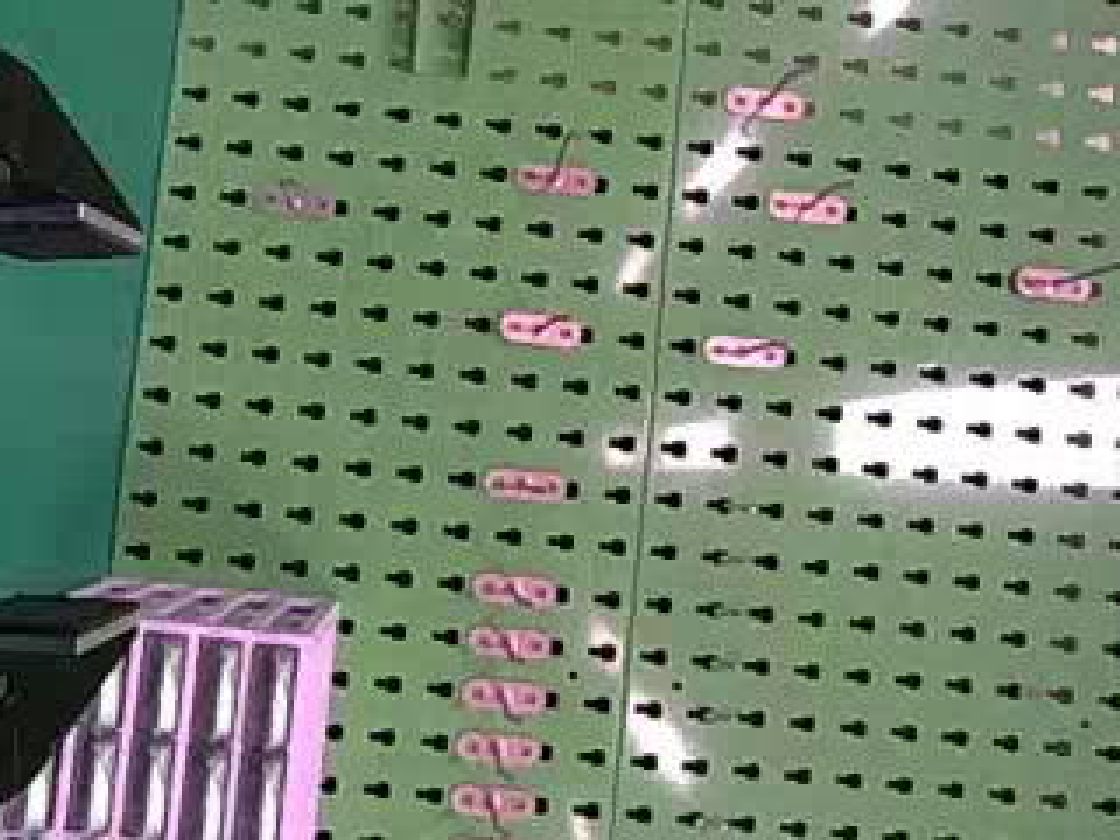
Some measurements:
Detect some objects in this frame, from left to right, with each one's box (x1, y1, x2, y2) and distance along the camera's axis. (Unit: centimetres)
- pink pegboard hook: [252, 178, 340, 220]; 73.1 cm
- pink pegboard hook: [452, 784, 536, 822]; 71.0 cm
- pink pegboard hook: [455, 732, 546, 770]; 71.1 cm
- pink pegboard hook: [462, 676, 553, 718]; 71.3 cm
- pink pegboard hook: [469, 626, 556, 662]; 71.5 cm
- pink pegboard hook: [472, 574, 560, 609]; 71.7 cm
- pink pegboard hook: [483, 466, 567, 504]; 72.6 cm
- pink pegboard hook: [500, 312, 584, 350]; 73.0 cm
- pink pegboard hook: [518, 133, 598, 196]; 73.5 cm
- pink pegboard hook: [704, 336, 791, 371]; 73.0 cm
- pink pegboard hook: [724, 88, 812, 122]; 74.2 cm
- pink pegboard hook: [766, 182, 850, 228]; 73.9 cm
- pink pegboard hook: [1012, 266, 1102, 304]; 73.6 cm

